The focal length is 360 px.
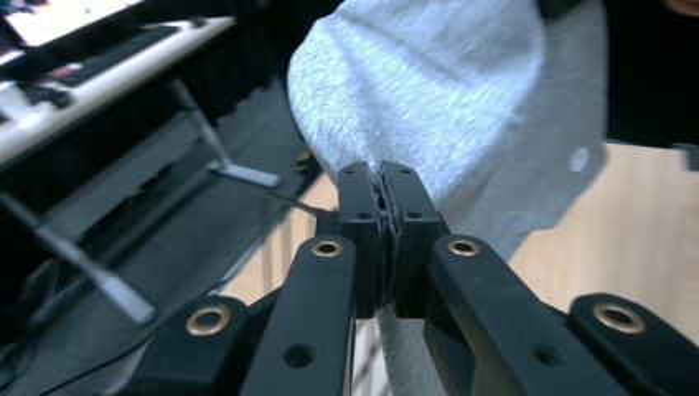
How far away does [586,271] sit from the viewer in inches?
15.07

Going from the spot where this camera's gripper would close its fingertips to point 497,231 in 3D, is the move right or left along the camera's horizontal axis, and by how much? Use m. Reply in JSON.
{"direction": "right", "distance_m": 0.066}

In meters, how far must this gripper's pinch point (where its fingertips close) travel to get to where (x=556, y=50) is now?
0.14

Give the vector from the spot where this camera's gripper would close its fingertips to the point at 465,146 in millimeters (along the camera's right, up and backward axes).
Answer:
(40, 25, -43)

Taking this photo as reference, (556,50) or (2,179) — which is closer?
(556,50)

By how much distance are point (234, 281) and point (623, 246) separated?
48.0 cm

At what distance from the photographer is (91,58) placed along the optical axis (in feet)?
4.29

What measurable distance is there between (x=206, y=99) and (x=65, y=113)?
1334 mm

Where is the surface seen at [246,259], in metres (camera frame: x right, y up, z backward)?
(-0.415, -0.247, -1.436)

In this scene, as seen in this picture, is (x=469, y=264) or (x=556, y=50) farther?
(x=556, y=50)

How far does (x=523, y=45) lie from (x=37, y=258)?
84.18 inches

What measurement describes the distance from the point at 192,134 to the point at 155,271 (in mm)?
650

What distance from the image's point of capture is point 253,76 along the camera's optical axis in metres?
2.47

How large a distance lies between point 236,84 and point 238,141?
47.1 cm

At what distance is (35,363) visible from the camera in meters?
1.32

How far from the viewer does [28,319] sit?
4.831 ft

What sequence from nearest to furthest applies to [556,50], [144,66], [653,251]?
[556,50]
[653,251]
[144,66]

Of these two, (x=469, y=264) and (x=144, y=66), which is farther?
(x=144, y=66)

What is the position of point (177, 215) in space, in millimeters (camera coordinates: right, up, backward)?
(-853, -84, -1763)

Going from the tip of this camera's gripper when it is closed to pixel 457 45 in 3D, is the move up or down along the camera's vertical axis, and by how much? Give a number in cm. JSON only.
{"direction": "up", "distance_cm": 7.6}

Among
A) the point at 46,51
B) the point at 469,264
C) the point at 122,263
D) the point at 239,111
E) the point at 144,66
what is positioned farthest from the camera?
the point at 239,111

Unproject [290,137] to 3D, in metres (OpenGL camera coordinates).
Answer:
(-0.334, 0.344, -2.035)

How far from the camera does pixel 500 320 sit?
0.05m

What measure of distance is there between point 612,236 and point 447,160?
1.212 ft

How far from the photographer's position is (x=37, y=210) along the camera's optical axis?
1399mm

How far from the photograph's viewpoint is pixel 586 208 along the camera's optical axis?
1.438ft

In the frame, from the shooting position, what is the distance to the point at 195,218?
1705 millimetres
